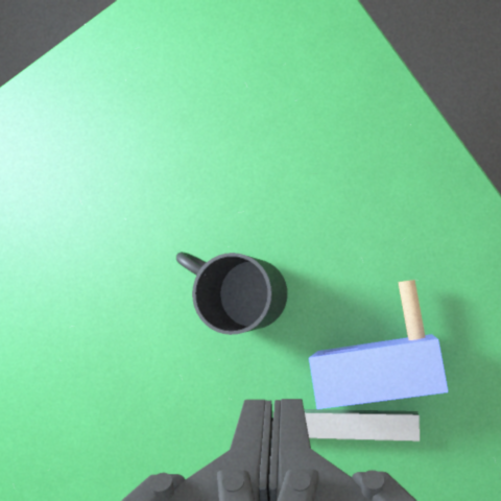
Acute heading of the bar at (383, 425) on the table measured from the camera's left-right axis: 1°
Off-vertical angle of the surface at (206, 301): 0°
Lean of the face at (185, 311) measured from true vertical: 90°
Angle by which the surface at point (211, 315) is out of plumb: 0°
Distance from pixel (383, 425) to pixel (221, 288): 20.2 centimetres
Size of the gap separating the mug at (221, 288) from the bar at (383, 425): 8.3 centimetres
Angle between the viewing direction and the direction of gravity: 15°
